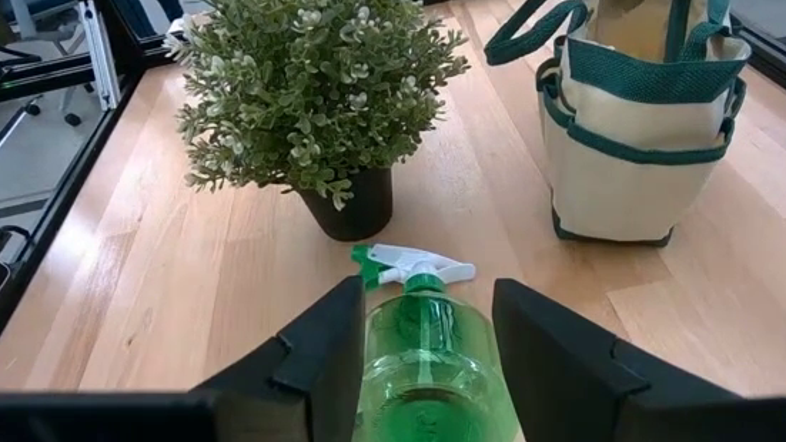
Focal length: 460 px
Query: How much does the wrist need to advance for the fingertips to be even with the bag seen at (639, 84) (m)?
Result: Close to 0.142 meters.
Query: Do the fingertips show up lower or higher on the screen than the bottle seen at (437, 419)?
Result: In the 2D image, the fingertips appear higher than the bottle seen at (437, 419).
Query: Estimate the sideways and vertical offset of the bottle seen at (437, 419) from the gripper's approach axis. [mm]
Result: To center the bottle seen at (437, 419) on the tool axis, the gripper moves 10 millimeters to the right and 101 millimeters down.
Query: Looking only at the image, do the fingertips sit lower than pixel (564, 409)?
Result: No.
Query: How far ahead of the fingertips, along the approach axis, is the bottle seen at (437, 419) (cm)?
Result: Roughly 6.8 centimeters.
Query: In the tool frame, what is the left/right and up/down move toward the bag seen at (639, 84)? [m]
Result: The in-plane displacement from the gripper axis to the bag seen at (639, 84) amounts to 0.112 meters to the right and 0.039 meters up.
